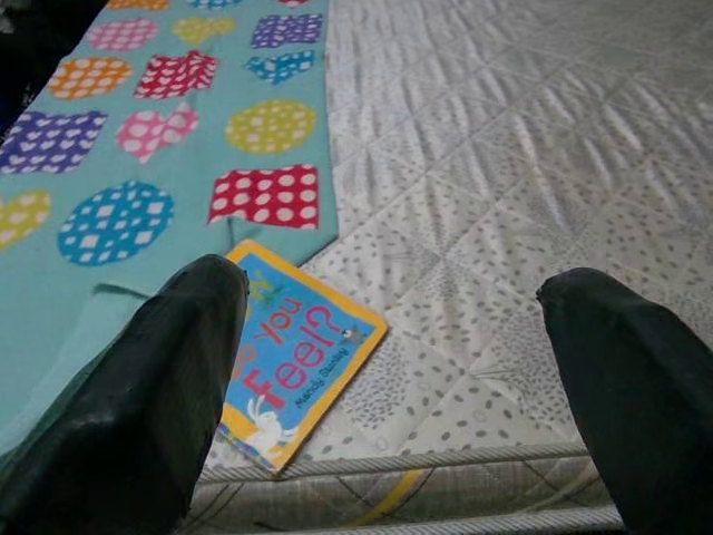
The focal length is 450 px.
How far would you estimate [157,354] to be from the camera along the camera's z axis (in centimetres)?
6.3

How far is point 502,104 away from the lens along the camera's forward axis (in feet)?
2.14

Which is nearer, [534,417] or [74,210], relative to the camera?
[534,417]

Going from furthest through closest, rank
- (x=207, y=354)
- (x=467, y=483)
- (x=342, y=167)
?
1. (x=342, y=167)
2. (x=467, y=483)
3. (x=207, y=354)

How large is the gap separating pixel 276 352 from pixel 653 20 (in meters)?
0.90

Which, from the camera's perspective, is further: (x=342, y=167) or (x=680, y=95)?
(x=680, y=95)

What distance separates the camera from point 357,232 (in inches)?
19.83

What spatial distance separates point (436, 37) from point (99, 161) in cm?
58.1

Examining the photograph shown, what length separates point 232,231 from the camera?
497mm

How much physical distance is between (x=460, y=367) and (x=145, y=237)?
0.36m

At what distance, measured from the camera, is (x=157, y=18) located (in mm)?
876

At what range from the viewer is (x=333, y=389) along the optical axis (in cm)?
38.1

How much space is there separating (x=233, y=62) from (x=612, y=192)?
0.61 m

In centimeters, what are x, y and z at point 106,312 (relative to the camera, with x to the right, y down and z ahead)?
(-24.1, 4.6, 43.8)

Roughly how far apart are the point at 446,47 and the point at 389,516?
2.341ft

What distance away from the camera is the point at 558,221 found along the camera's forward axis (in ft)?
1.64

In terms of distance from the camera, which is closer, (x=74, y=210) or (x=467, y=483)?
(x=467, y=483)

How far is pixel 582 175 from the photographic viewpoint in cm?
54.6

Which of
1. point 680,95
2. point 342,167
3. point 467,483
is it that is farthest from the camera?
point 680,95

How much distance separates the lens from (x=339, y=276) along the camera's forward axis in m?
0.47

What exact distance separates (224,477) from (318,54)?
67.3 centimetres

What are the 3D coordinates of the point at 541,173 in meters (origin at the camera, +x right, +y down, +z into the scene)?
(0.226, -0.111, 0.552)

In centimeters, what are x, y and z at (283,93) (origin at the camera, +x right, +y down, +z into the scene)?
(-11.0, -26.1, 69.1)
